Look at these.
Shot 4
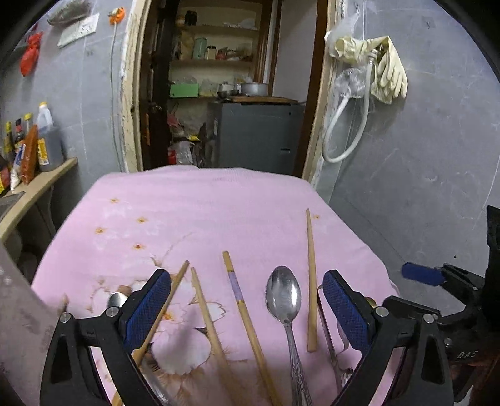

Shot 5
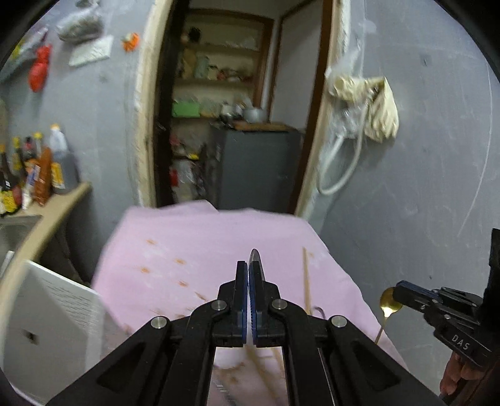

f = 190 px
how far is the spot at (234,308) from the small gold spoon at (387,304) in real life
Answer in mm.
roughly 172 millimeters

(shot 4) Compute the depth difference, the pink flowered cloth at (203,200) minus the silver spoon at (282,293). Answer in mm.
roughly 128 millimeters

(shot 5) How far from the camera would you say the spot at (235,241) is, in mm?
roughly 396 millimeters

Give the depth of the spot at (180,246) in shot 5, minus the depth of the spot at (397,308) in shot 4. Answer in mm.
247 millimeters

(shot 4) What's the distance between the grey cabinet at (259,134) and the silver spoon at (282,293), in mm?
roughly 960 millimeters

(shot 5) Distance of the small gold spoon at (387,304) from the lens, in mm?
roughly 145 millimeters

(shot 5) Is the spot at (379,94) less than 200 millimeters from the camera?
no

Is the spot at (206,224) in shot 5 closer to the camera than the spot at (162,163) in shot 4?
yes

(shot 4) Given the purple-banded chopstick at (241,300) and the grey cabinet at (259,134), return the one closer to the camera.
the purple-banded chopstick

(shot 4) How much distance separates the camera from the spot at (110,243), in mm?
roughly 203 millimeters

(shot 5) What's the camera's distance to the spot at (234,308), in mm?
roughly 81 millimeters

